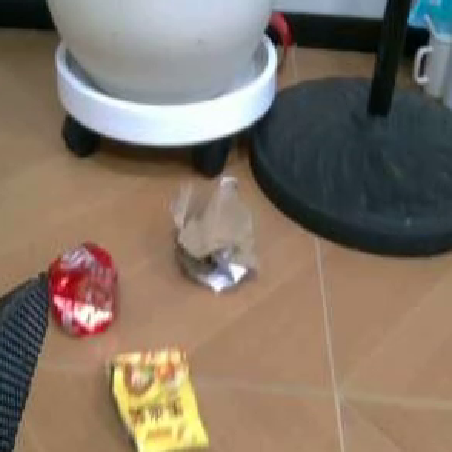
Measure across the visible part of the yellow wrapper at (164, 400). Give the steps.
Real span ≈ 8.2 cm
Edges: (119, 412), (193, 393)
Span in pixels = √((193 − 119)² + (412 − 393)²) = 76 px
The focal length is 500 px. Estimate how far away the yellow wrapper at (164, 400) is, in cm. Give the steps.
Depth = focal length × real span / span in pixels = 500 × 8.2 / 76 = 53.9 cm
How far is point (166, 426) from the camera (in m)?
0.521
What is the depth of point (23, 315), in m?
0.105
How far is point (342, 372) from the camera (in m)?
0.596
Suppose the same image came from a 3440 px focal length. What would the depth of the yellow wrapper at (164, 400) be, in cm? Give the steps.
Depth = focal length × real span / span in pixels = 3440 × 8.2 / 76 = 371.2 cm
